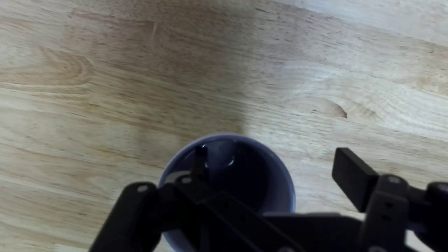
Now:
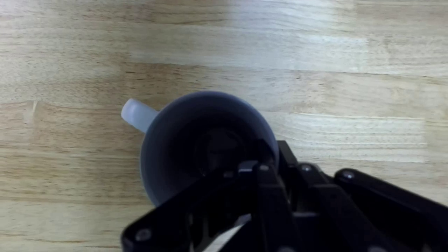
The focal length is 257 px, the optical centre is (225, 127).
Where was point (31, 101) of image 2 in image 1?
[151, 22]
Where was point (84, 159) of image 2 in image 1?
[202, 96]
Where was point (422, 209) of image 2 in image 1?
on the gripper
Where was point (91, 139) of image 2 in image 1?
[212, 76]
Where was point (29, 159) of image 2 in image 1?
[147, 86]
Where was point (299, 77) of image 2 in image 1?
[432, 51]
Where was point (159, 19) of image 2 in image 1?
out of view
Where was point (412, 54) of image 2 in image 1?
out of view
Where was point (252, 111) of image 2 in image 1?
moved
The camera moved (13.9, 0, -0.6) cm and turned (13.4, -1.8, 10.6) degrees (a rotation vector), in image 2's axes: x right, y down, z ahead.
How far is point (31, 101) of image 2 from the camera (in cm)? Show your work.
Match in image 1: (151, 22)
Lens distortion: small
With the camera's turn undone = (151, 22) rotated by (-13.4, 1.8, -10.6) degrees = (152, 101)
Disparity in x = 152 - 31 = 121 px
Pixels from centre = 152 - 225 = -73 px
Depth = (focal length * move right - pixels from centre * move ahead) / disparity = (257 * 13.9 - (-73) * (-0.6)) / 121 = (3572.3 - 43.8) / 121 = 3528.5 / 121 = 29.2 cm
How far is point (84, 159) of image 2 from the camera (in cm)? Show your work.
Match in image 1: (202, 96)
Lens distortion: small
With the camera's turn undone = (202, 96) rotated by (-13.4, 1.8, -10.6) degrees = (210, 160)
Disparity in x = 210 - 84 = 126 px
Pixels from centre = 210 - 225 = -15 px
Depth = (focal length * move right - pixels from centre * move ahead) / disparity = (257 * 13.9 - (-15) * (-0.6)) / 126 = (3572.3 - 9) / 126 = 3563.3 / 126 = 28.3 cm
